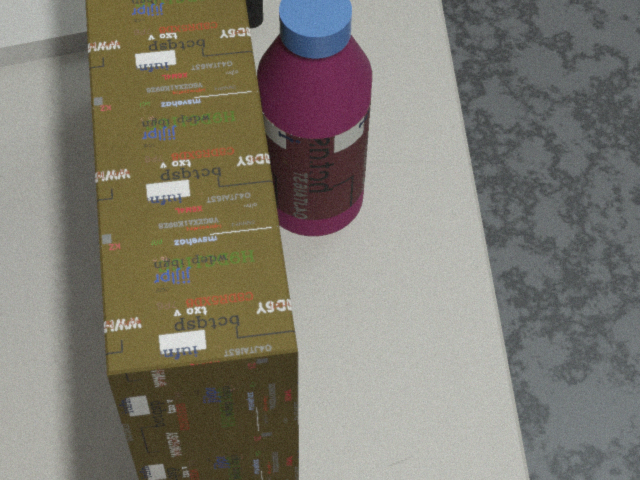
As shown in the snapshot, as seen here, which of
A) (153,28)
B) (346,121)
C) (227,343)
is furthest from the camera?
(346,121)

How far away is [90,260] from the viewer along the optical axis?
0.59 m

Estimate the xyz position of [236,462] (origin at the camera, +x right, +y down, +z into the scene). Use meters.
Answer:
(-0.029, 0.076, 0.420)

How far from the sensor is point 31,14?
65.7cm

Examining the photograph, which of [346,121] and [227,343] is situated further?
[346,121]

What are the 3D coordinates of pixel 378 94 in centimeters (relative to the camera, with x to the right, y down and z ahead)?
(3.1, -7.7, 65.0)

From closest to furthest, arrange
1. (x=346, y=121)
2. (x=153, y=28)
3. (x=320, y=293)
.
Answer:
(x=153, y=28)
(x=346, y=121)
(x=320, y=293)

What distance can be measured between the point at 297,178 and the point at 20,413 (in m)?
0.16

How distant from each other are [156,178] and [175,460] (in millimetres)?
96

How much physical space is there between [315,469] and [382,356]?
0.208 feet

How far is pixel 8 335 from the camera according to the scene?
0.57 meters

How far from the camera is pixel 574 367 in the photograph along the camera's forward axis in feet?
4.77

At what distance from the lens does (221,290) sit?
1.201ft

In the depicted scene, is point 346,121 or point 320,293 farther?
point 320,293

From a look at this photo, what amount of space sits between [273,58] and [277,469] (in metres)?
0.18

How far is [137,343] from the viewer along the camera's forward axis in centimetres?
35.6

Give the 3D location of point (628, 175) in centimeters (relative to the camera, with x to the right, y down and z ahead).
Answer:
(40.2, -8.4, 160.2)

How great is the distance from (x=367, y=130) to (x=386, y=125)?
8.1cm

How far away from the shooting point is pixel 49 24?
0.65 metres

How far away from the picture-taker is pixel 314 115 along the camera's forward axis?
20.56 inches

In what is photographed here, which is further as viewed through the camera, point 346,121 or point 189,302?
point 346,121

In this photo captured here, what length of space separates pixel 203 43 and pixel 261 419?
128 mm

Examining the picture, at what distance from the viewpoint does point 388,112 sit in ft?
2.11
